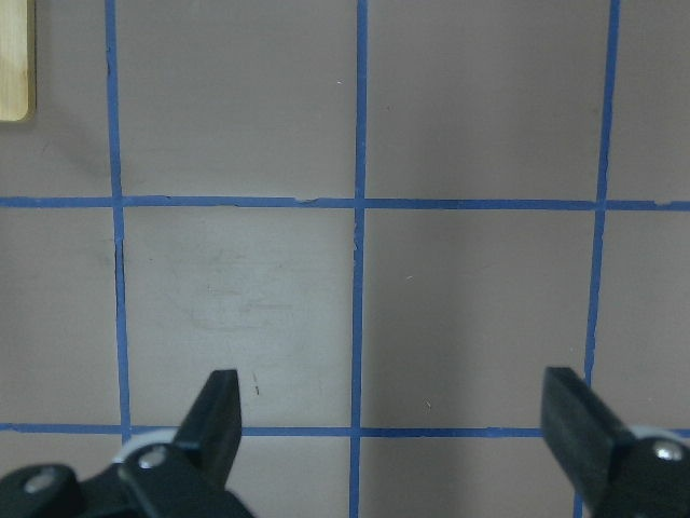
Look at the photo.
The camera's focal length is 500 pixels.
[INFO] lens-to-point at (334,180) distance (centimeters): 49
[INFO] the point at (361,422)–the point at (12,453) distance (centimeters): 37
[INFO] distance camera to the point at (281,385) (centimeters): 52
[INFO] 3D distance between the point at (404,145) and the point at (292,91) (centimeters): 12
